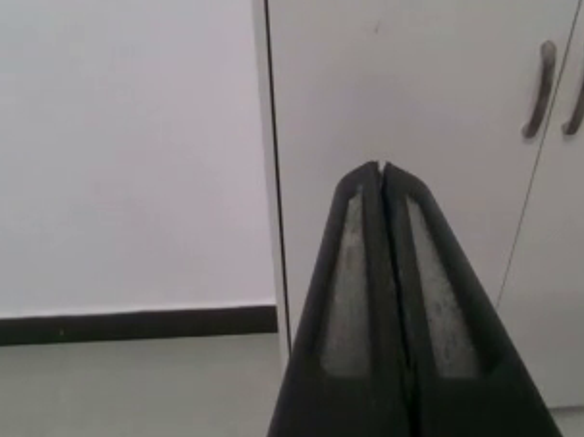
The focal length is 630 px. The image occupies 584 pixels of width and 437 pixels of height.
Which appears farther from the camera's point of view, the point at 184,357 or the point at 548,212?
the point at 184,357

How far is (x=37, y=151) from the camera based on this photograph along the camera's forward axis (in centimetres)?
91.1

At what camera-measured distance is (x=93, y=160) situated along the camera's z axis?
92.7cm

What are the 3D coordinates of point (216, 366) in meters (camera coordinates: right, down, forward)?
(-0.133, 0.265, 1.144)

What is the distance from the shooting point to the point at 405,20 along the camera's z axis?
1.605 ft

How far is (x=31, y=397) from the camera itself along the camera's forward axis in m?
1.122

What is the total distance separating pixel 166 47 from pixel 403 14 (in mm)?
412

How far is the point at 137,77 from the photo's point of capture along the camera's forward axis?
2.754 feet

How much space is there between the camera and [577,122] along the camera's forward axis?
0.556 metres

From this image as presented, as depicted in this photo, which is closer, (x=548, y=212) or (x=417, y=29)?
(x=417, y=29)

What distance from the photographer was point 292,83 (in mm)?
518

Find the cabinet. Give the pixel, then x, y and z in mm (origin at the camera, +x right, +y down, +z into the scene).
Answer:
[565, 147], at (261, -68, 585)

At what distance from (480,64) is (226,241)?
61.1 cm

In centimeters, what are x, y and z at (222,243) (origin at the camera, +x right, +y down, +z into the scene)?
(-11.3, 4.1, 104.7)

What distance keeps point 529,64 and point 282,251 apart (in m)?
0.290

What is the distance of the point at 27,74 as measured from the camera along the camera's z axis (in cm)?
83.2

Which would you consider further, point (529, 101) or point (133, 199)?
point (133, 199)

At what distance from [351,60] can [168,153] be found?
469 millimetres
